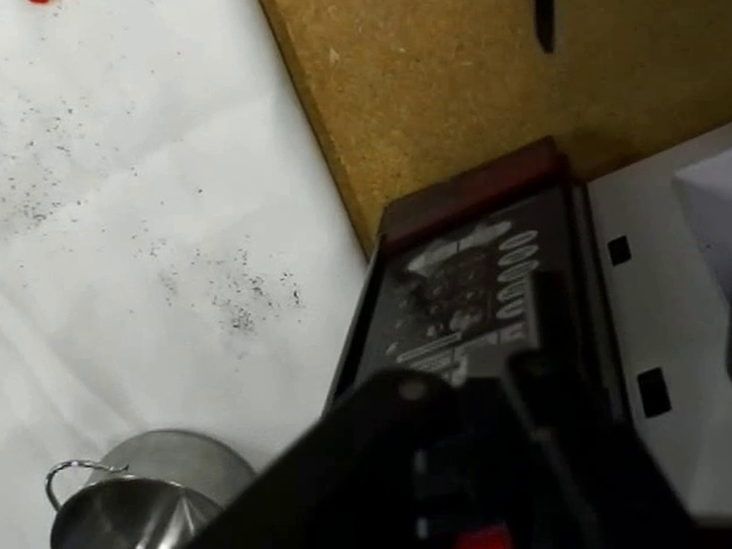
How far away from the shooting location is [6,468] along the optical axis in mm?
603

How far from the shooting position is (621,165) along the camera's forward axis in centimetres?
45.4

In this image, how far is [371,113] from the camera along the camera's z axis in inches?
18.22

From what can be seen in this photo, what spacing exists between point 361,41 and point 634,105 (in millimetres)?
148

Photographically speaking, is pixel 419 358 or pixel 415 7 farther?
pixel 415 7

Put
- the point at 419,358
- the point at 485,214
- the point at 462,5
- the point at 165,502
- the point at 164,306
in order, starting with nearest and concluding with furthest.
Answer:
the point at 419,358
the point at 485,214
the point at 462,5
the point at 164,306
the point at 165,502

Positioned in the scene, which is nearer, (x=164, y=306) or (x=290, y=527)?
(x=290, y=527)

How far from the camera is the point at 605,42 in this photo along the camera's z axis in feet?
1.392

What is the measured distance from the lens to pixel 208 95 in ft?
1.537

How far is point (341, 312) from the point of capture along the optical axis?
0.512 meters

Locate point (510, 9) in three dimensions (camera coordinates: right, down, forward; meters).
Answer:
(0.073, -0.135, 0.425)

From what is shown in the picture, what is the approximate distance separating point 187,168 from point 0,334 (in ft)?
0.548

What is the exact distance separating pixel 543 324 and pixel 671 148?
30.5 centimetres

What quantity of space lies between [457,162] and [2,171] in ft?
0.826

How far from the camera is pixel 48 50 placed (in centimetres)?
47.5

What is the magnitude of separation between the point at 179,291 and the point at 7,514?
0.214 metres

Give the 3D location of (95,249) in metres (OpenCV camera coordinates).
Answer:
(-0.153, -0.015, 0.524)

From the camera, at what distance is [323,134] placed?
1.554 feet

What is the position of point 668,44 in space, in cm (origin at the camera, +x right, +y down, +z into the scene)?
(15.5, -11.9, 42.0)

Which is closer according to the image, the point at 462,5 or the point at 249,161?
the point at 462,5

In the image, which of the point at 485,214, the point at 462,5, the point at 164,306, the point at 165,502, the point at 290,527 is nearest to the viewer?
the point at 290,527

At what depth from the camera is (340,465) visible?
106mm

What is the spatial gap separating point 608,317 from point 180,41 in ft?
0.922
